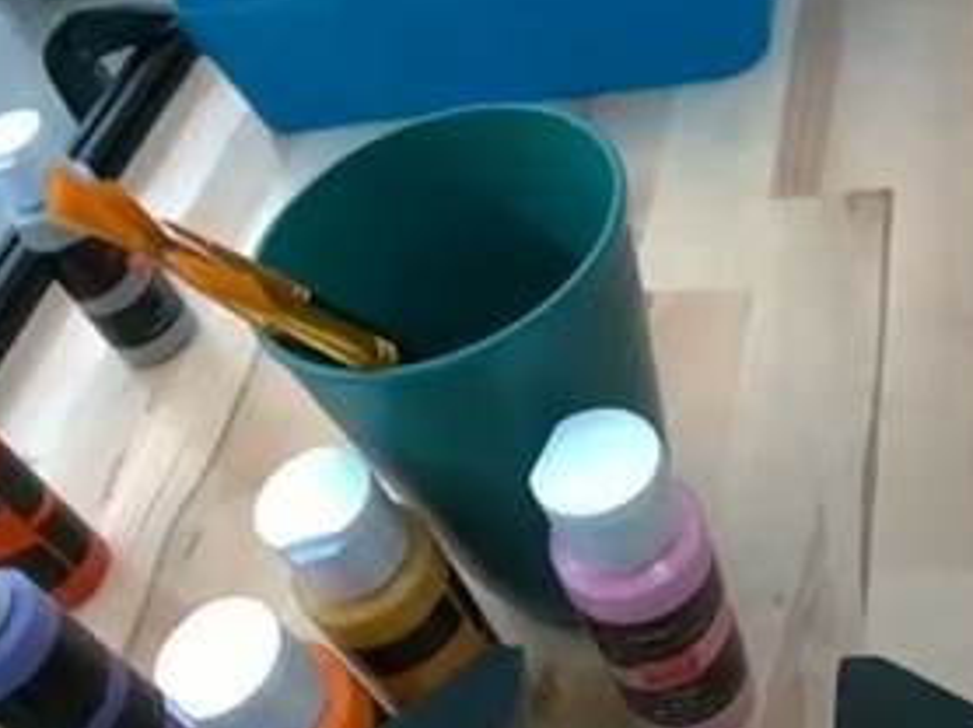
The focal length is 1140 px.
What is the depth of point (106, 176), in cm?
53.0
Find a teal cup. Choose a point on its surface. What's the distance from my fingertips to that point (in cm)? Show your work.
Where the fingertips would meet: pixel (685, 699), depth ≈ 11.0 cm
Teal cup: pixel (456, 239), depth ≈ 28.5 cm
Forward = object depth - fingertip depth = 28.5 - 11.0 = 17.5 cm
Right of the fingertips ≈ -4.1 cm
Down from the fingertips ≈ -8.5 cm
Straight-line distance = √(forward² + right² + down²) = √(17.5² + (-4.1)² + (-8.5)²) = 19.9 cm
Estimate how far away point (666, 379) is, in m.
0.366
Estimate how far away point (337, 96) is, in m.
0.495
